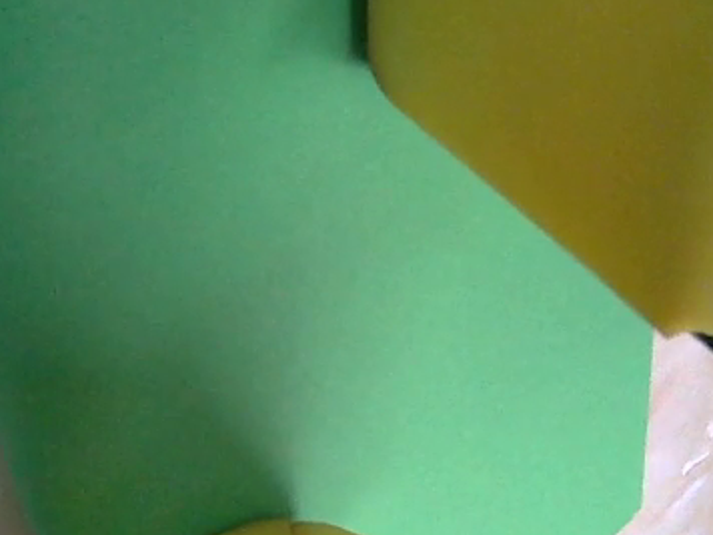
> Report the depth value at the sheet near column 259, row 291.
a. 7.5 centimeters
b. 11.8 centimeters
a
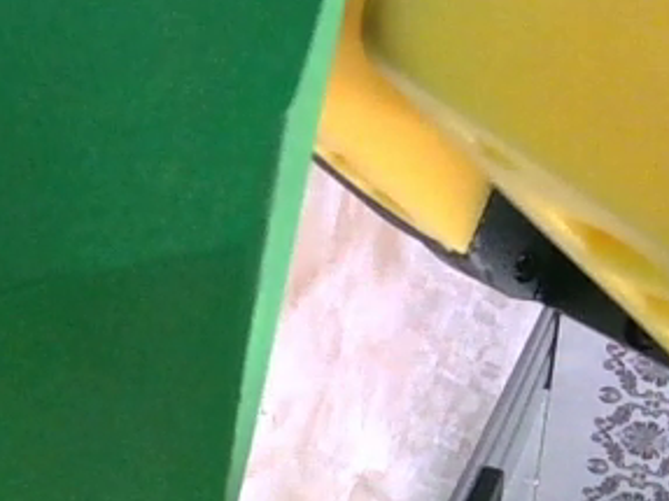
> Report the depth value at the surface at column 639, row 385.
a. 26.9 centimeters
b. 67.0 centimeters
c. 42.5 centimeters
b
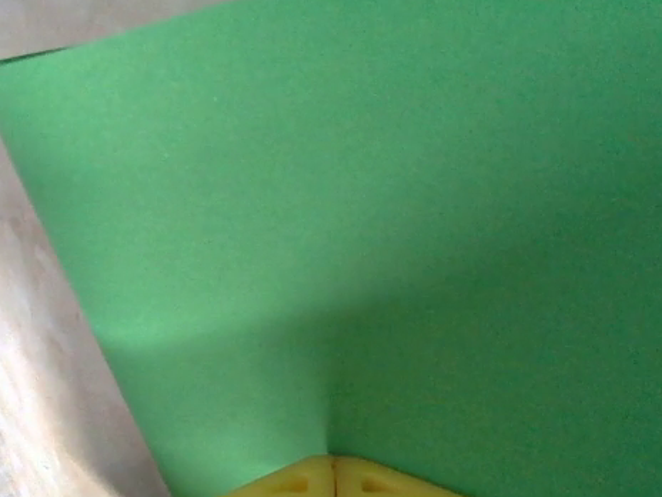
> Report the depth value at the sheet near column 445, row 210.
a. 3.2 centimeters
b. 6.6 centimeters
b
